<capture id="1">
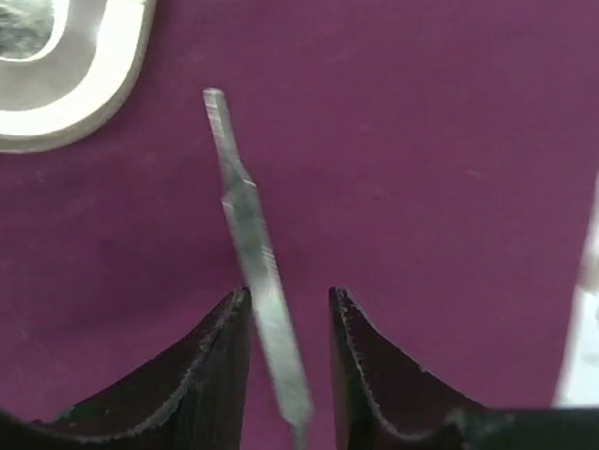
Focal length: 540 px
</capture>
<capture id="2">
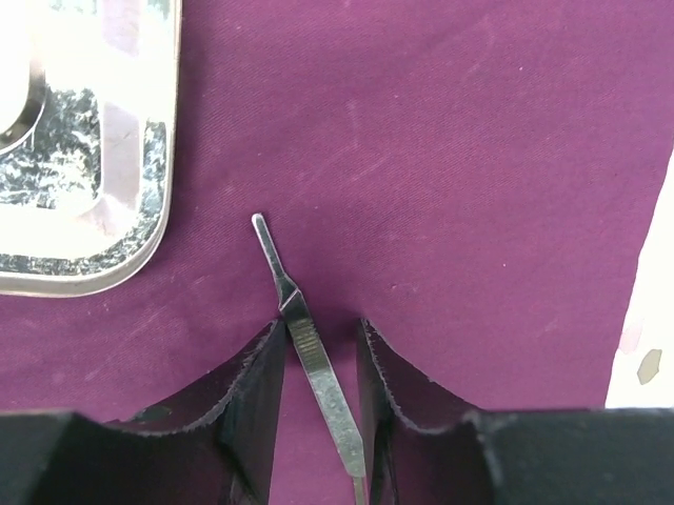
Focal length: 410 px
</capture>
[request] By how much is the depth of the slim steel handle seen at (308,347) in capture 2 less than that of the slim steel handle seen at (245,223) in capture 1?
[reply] 3 centimetres
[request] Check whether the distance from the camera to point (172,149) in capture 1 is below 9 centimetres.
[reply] no
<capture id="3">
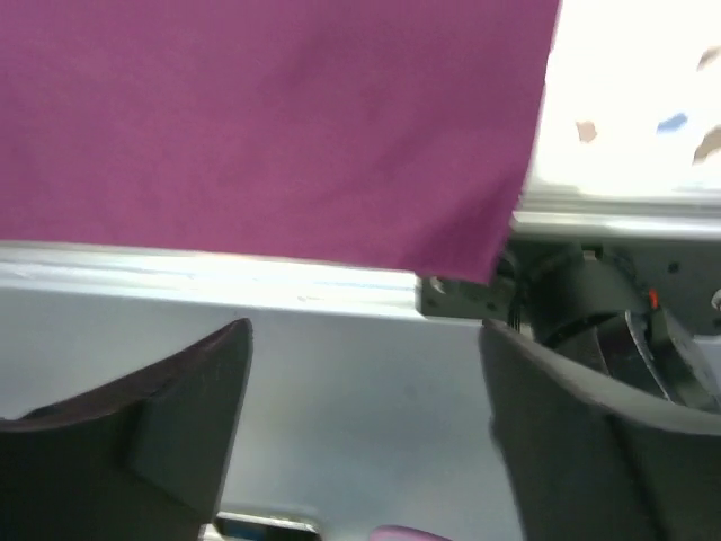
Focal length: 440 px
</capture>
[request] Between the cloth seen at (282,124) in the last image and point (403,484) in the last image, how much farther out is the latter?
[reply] 20 centimetres
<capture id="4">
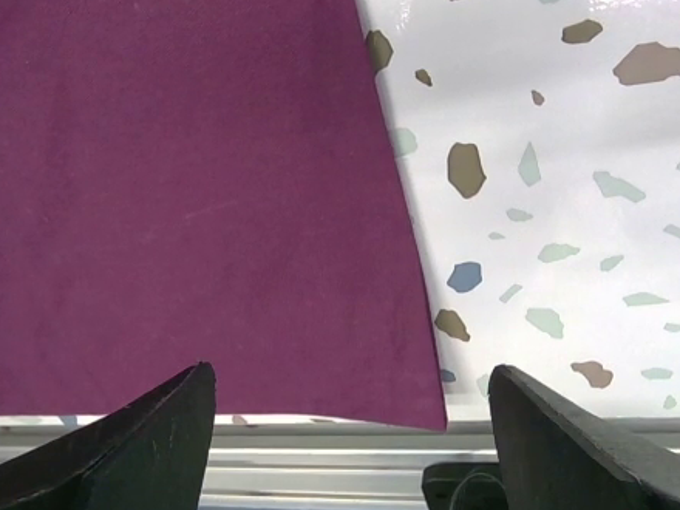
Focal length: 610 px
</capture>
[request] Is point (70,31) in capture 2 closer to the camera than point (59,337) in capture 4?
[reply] yes
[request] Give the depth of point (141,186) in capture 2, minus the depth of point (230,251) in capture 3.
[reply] -20 centimetres
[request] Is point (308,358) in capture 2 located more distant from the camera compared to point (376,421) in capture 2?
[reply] yes
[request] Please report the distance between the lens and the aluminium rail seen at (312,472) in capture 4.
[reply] 33 centimetres
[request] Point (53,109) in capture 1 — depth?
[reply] 16 centimetres
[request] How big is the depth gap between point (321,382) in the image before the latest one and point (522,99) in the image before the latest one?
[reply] 16 centimetres
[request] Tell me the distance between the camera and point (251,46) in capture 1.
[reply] 16 centimetres
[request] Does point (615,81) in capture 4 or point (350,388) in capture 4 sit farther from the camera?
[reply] point (350,388) in capture 4
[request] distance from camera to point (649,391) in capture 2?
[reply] 19 centimetres
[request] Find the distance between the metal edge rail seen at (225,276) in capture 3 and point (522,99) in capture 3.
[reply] 24 centimetres
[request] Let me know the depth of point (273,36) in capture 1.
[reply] 16 centimetres
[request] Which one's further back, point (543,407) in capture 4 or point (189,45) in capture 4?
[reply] point (189,45) in capture 4
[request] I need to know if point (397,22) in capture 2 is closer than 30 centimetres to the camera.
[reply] yes
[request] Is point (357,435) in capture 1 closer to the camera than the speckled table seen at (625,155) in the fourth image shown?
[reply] yes
